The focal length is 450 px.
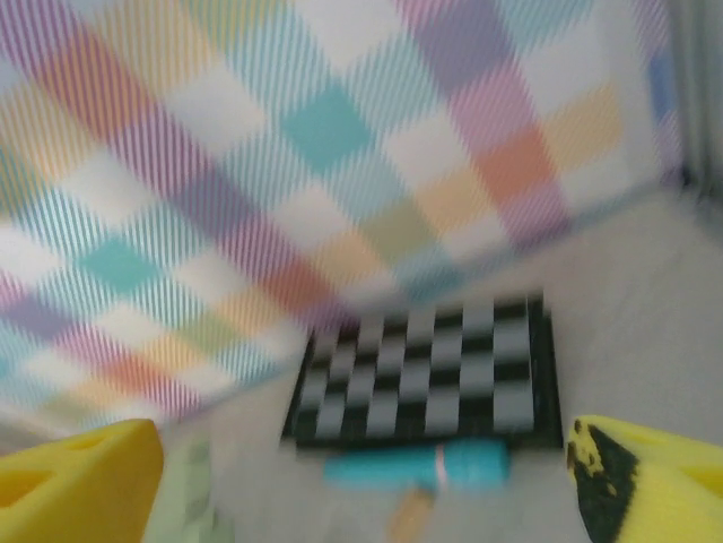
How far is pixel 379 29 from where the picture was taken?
0.45 meters

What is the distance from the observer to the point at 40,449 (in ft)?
0.25

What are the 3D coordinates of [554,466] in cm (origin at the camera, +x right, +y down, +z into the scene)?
(20.1, 19.6, 44.7)

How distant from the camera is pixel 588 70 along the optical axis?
502 millimetres

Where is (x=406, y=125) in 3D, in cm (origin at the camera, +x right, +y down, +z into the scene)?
(5.8, -17.4, 52.0)

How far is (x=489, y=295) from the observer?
24.86 inches

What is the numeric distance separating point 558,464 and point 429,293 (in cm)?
31.3

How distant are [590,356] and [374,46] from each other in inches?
16.25

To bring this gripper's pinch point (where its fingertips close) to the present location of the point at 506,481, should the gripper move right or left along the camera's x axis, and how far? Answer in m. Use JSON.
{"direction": "right", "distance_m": 0.156}

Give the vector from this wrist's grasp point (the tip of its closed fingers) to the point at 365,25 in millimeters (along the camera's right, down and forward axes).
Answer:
(8, -286, 355)

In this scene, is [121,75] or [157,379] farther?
[157,379]

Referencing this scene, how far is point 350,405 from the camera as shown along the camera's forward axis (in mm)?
577

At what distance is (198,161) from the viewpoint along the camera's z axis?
1.717ft

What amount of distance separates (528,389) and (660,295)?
192mm

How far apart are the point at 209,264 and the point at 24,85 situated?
0.28 meters

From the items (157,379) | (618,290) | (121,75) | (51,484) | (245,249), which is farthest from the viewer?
(157,379)

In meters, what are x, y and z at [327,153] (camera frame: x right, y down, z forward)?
(-0.035, -0.144, 0.533)

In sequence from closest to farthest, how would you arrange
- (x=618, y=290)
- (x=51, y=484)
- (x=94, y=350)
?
(x=51, y=484), (x=618, y=290), (x=94, y=350)

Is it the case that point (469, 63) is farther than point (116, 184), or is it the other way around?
point (116, 184)

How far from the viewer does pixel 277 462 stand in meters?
0.64

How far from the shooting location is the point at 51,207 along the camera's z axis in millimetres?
543

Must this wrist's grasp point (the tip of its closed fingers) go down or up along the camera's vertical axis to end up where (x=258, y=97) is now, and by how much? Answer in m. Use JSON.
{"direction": "up", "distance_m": 0.227}

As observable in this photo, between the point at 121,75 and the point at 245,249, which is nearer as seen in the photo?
the point at 121,75

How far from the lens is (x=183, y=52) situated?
1.466ft

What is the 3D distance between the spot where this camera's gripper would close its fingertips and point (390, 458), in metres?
0.46

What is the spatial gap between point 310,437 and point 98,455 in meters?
0.54

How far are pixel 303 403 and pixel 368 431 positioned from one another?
0.12 m
